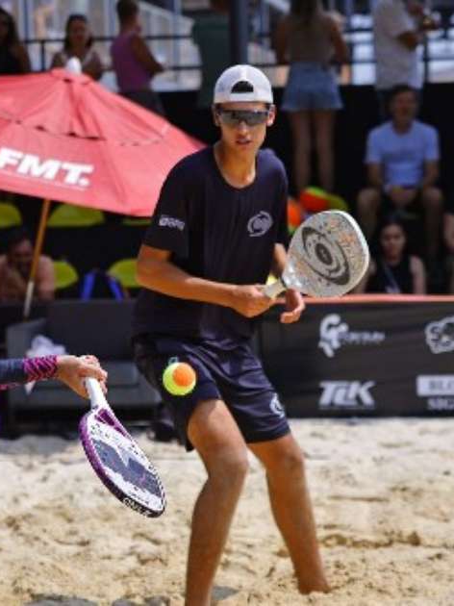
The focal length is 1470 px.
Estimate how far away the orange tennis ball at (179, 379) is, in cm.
489.8
